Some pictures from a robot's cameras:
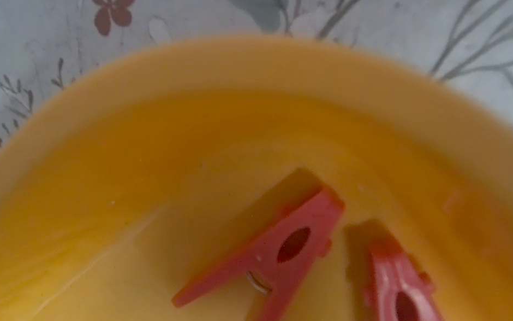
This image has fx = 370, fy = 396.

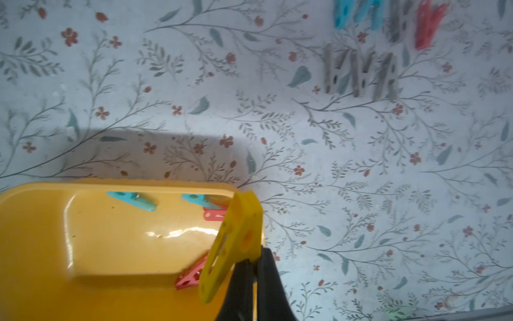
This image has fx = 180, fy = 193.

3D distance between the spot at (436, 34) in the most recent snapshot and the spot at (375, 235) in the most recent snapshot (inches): 11.1
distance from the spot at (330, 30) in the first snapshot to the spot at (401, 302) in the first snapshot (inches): 2.7
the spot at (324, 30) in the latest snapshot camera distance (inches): 9.0
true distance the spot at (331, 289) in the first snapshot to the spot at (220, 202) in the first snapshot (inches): 1.6
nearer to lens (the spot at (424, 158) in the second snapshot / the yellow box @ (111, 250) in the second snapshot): yellow box @ (111, 250) in the second snapshot
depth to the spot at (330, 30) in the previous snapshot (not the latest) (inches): 4.2
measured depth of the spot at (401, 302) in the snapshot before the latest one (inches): 3.9
